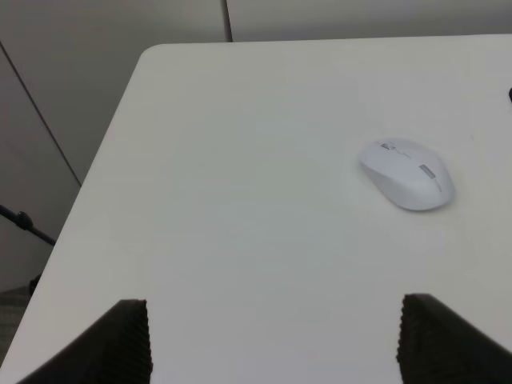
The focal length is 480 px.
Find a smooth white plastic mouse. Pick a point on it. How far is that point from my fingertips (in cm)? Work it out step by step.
Where the fingertips would meet: at (274, 313), depth: about 12.4 cm
Smooth white plastic mouse: at (406, 171), depth: about 45.1 cm
Forward = object depth - fingertip depth = 45.1 - 12.4 = 32.7 cm
Right of the fingertips: about 13.1 cm
Down from the fingertips: about -5.2 cm
Distance = sqrt(forward^2 + right^2 + down^2) = sqrt(32.7^2 + 13.1^2 + (-5.2)^2) = 35.6 cm
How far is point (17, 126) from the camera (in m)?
0.830
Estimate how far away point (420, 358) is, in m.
0.108
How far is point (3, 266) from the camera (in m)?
1.117
